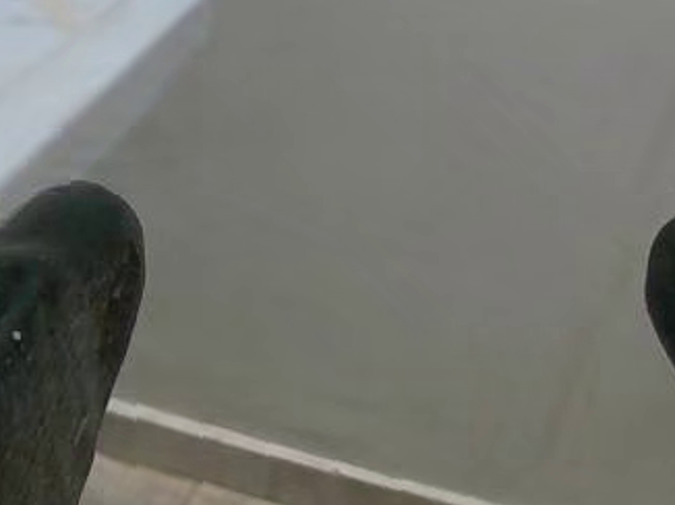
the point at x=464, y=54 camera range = 31.7 in
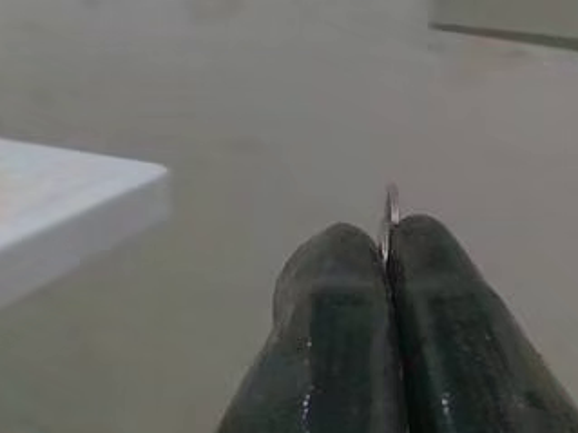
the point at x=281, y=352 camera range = 2.7 in
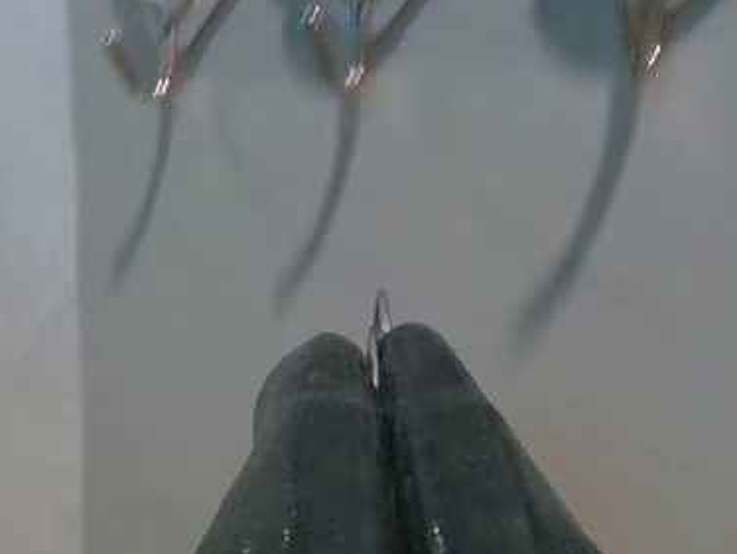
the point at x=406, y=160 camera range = 6.7 in
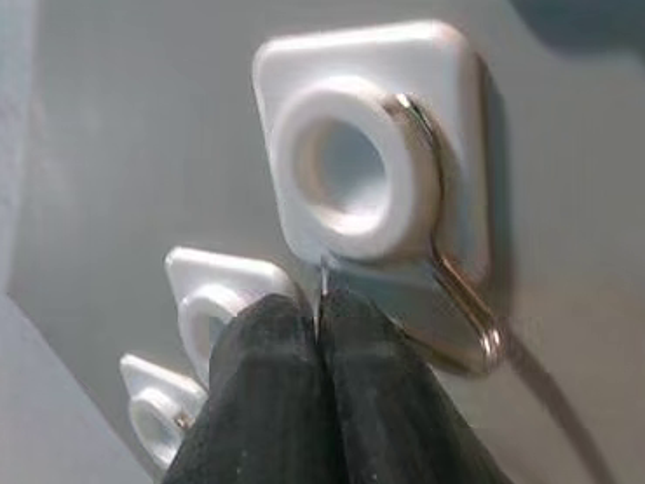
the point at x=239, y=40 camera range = 5.1 in
